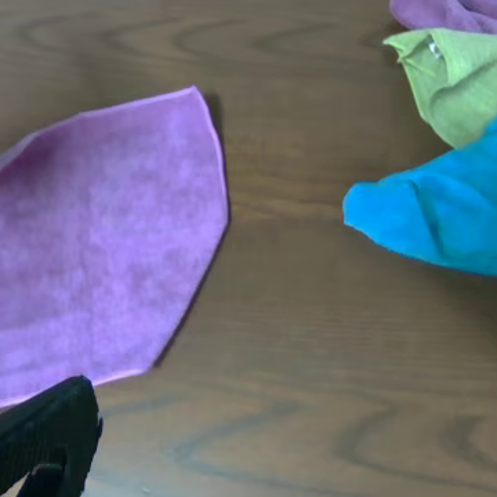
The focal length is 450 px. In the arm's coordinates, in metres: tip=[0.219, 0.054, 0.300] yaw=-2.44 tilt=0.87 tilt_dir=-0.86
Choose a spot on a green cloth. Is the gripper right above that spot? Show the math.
Green cloth: pixel (471, 69)
Spot straight below the gripper: (310, 445)
Gap right in the picture ≈ 0.154 m
Gap up in the picture ≈ 0.334 m
Picture right, in the arm's axes = (cos(yaw), sin(yaw)) = (cos(-2.44), sin(-2.44)) = (-0.764, -0.645)
Picture up, in the arm's axes = (-sin(yaw), cos(yaw)) = (0.645, -0.764)
Move = gap right × picture right + gap up × picture up = 0.154 × (-0.764, -0.645) + 0.334 × (0.645, -0.764) = (0.098, -0.355) m
Target = tip + move = (0.219, 0.054) + (0.098, -0.355) = (0.317, -0.301) m
Length of the move = √(0.098² + (-0.355)²) = 0.368 m
Lined up (within 0.02 m)? 0.368 ≥ 0.02, so no
